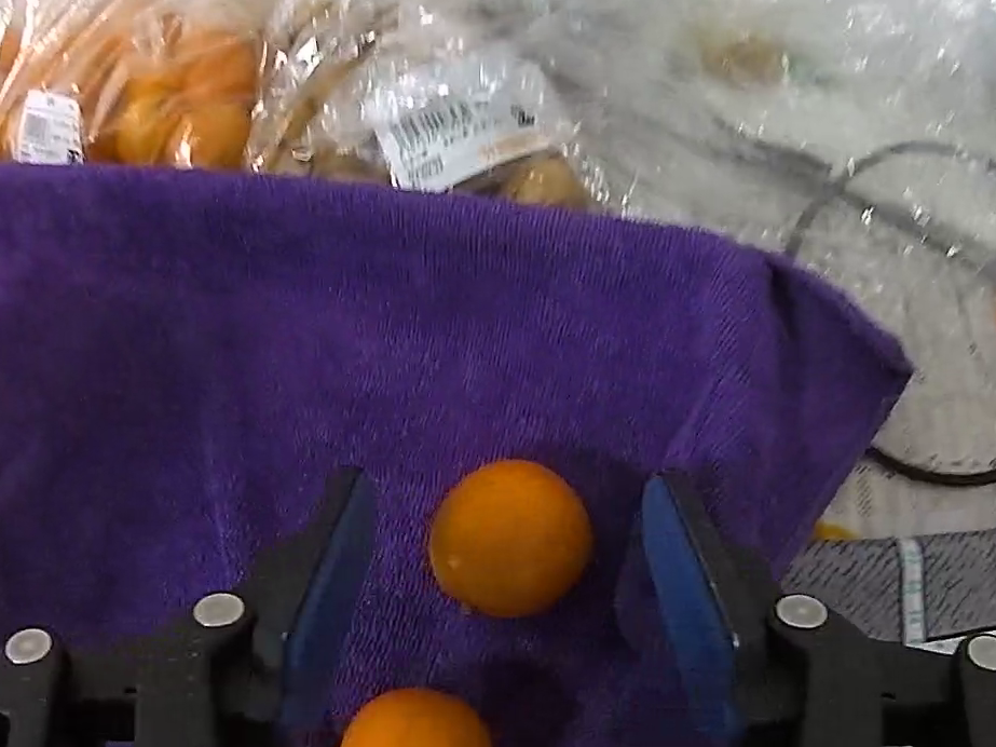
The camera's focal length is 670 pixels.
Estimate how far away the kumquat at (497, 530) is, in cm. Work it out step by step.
Actual size ≈ 3.2 cm
Endpoints: (454, 487), (563, 596)
Apparent size = sqrt((563 - 454)^2 + (596 - 487)^2) = 154 px
Distance from the camera = focal length * actual size / apparent size = 670 * 3.2 / 154 = 13.9 cm
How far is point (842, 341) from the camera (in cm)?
15.8
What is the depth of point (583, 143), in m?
0.187
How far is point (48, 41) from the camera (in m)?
0.228
